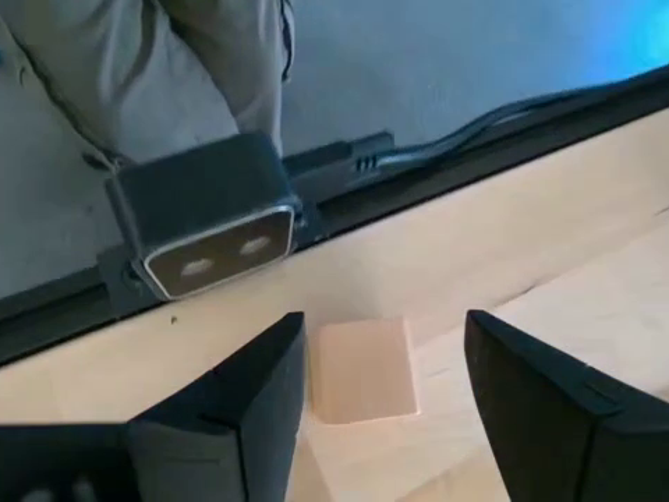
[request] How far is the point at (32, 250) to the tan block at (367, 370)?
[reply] Roughly 898 mm.
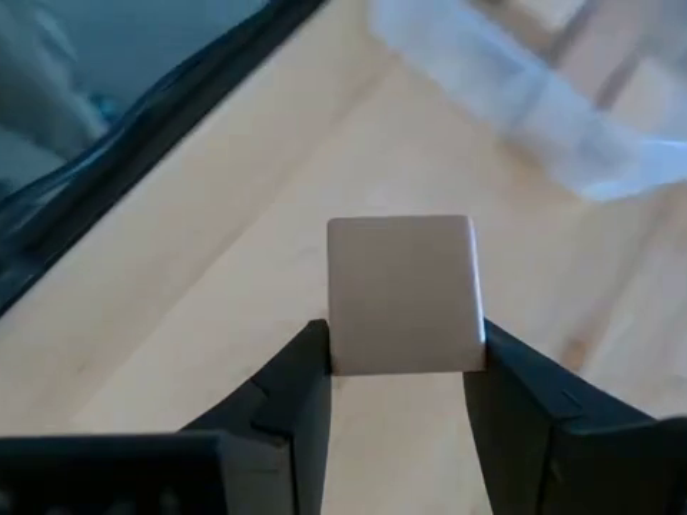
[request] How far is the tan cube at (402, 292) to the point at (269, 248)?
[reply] Roughly 142 mm.
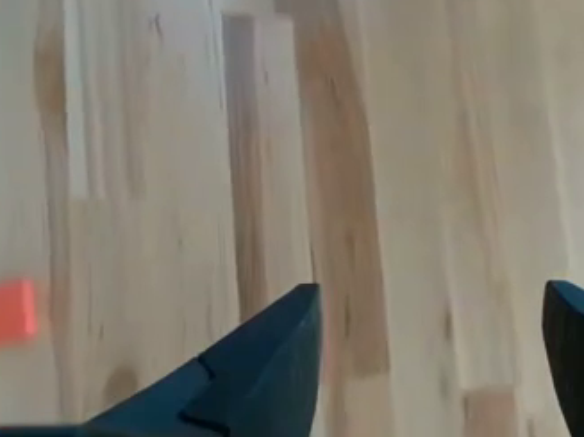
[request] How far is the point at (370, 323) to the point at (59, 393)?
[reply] Roughly 174 mm.
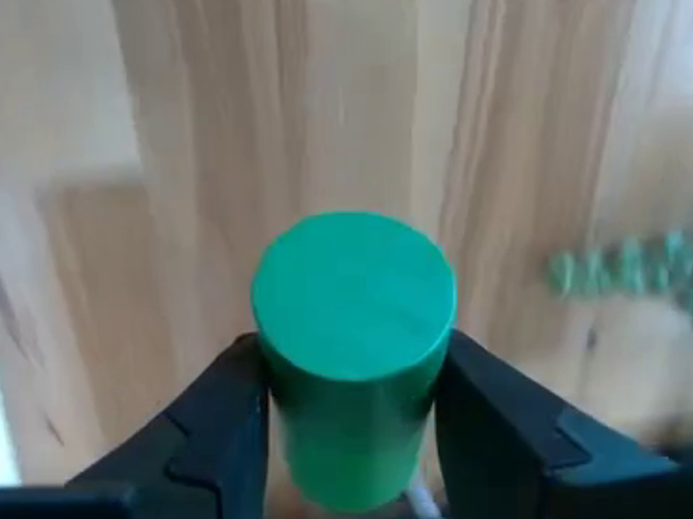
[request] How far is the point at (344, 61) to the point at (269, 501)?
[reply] Roughly 195 mm.
